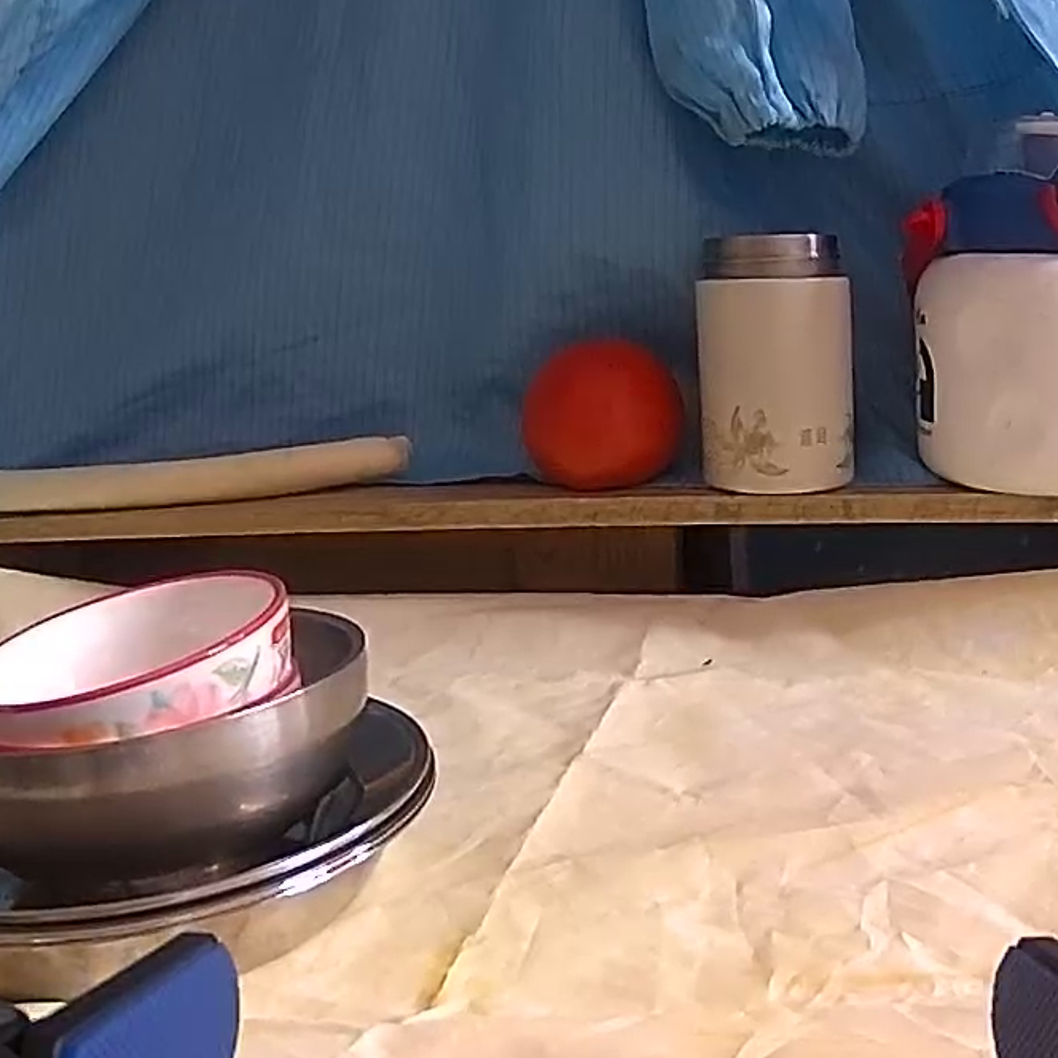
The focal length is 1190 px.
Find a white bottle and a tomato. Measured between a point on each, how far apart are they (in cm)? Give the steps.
White bottle: pixel (773, 298), depth: about 45.8 cm
Tomato: pixel (604, 405), depth: about 49.3 cm
Offset in the image plane: about 7.8 cm
Depth offset = 49.3 - 45.8 = 3.5 cm
Straight-line distance = sqrt(offset in the image plane^2 + depth offset^2) = sqrt(7.8^2 + 3.5^2) = 8.5 cm
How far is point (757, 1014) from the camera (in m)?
0.22
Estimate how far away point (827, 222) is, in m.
0.50
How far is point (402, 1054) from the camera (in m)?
0.19
